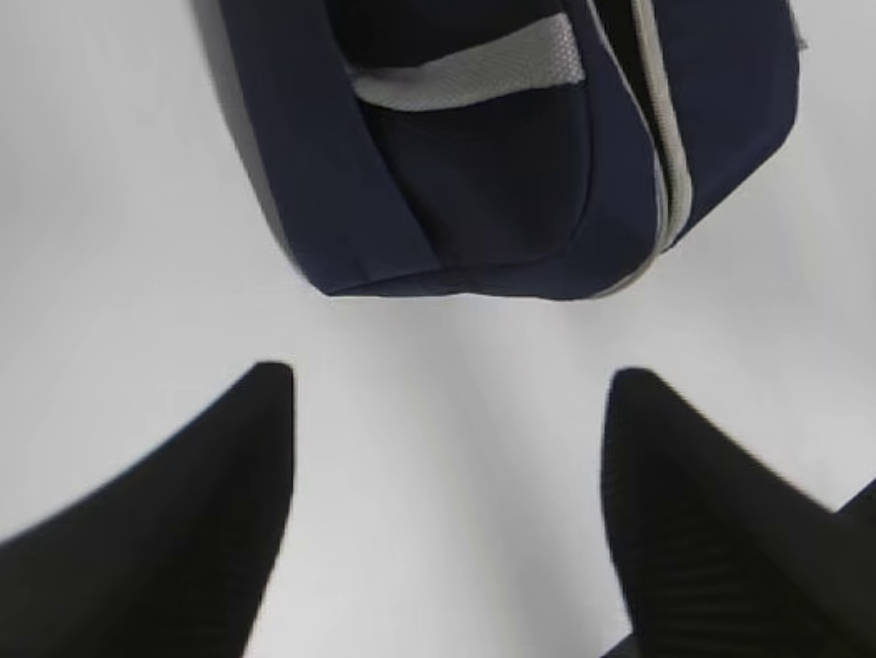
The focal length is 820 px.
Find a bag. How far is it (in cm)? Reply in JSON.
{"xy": [515, 67], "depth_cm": 25.1}
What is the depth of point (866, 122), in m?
0.620
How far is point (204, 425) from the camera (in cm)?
9.4
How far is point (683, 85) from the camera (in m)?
0.306
